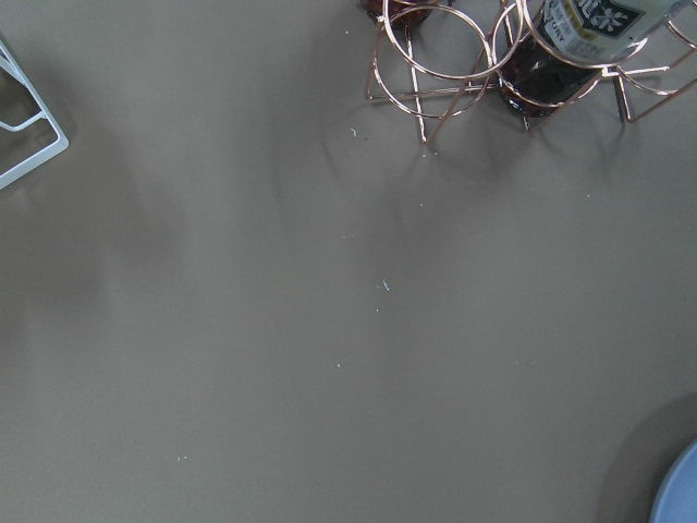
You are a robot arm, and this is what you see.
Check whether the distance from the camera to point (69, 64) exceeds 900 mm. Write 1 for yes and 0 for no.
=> 0
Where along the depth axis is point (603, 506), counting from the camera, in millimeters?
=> Depth: 392 mm.
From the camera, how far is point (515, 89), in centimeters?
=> Approximately 37.3 cm.
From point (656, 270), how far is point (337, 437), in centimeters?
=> 29.3 cm
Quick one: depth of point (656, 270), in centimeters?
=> That's 41.7 cm.
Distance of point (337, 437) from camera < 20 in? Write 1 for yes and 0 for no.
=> 1
